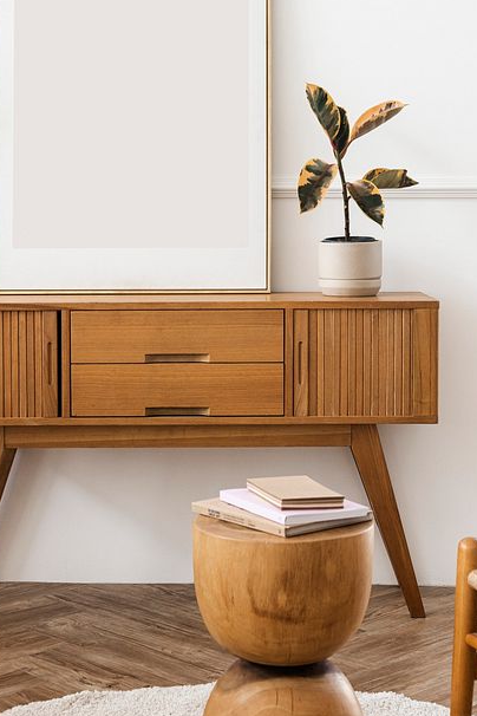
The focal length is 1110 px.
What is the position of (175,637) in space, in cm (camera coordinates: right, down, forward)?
(-14, 64, 258)

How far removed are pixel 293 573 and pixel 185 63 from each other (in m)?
1.64

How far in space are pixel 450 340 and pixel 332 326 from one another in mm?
496

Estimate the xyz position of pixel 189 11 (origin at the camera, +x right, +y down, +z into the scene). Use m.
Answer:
(-0.13, -0.91, 2.84)

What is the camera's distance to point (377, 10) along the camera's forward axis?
2.89 meters

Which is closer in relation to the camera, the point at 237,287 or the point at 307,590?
the point at 307,590

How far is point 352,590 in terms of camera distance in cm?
170

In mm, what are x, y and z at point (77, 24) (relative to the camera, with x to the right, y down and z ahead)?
(-422, -872, 2839)

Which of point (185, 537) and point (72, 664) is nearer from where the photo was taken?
point (72, 664)

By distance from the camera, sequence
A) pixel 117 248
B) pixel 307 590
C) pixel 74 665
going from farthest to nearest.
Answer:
pixel 117 248, pixel 74 665, pixel 307 590

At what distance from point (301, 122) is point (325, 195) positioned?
0.32 metres

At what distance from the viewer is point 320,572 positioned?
166 centimetres

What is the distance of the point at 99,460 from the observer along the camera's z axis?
2.99 meters

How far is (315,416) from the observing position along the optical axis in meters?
2.64

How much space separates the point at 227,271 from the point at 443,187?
0.62 meters

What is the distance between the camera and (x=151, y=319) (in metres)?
2.60

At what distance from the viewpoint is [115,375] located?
261 centimetres

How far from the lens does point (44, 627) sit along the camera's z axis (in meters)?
2.64

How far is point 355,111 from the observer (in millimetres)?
2918

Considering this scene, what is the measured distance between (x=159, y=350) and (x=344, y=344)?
0.44 m

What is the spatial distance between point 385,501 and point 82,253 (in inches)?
39.2

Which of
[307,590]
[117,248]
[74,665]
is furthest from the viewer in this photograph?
[117,248]
